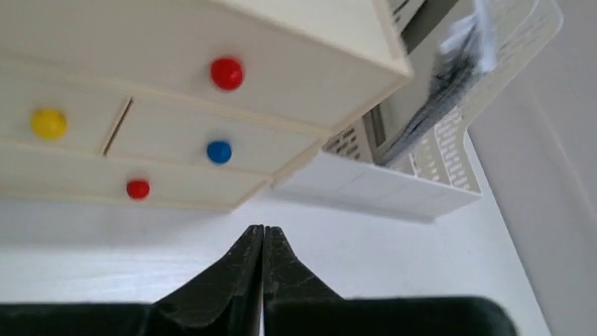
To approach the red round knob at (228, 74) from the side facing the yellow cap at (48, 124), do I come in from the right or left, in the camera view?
left
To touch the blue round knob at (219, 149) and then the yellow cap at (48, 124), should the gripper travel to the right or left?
left
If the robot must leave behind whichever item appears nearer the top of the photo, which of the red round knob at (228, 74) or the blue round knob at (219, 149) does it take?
the blue round knob
